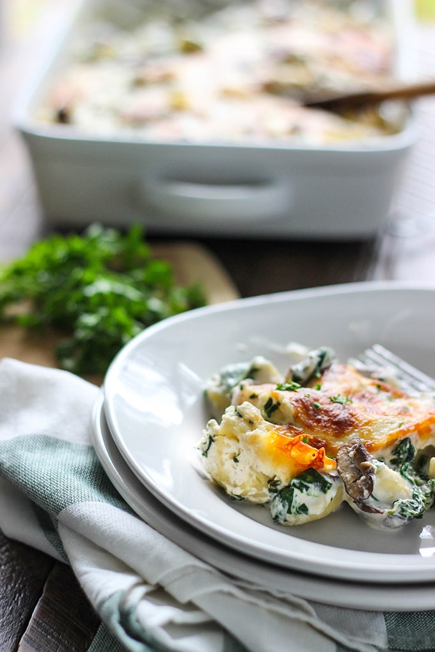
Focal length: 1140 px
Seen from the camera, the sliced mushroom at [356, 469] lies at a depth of 50.8 centimetres.
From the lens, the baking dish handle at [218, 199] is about 75.6 centimetres away.
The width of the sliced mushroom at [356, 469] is 1.6 centimetres.
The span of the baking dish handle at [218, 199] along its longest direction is 9.9 centimetres.
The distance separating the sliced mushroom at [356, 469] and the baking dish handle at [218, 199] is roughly 29.5 centimetres.
